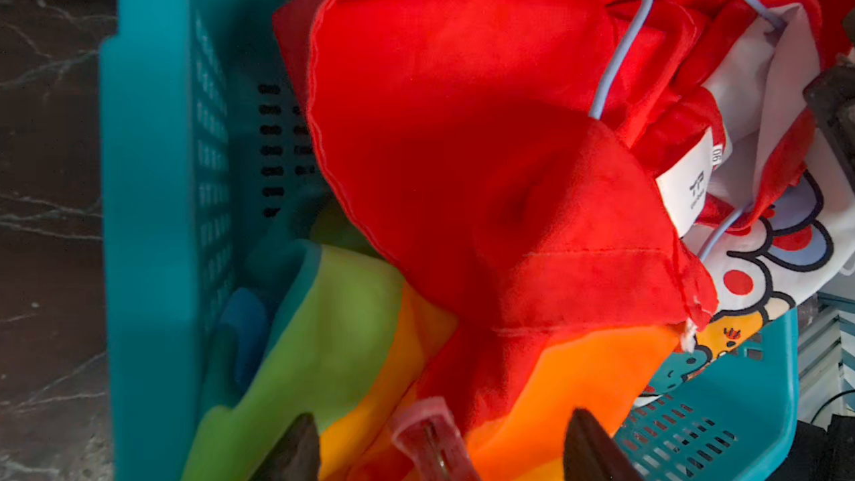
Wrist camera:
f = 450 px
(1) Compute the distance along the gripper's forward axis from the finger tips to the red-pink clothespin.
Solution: Around 0.7 centimetres.
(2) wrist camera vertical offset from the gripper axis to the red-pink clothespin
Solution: 1.0 centimetres down.
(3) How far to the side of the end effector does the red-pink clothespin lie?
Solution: 0.5 centimetres to the left.
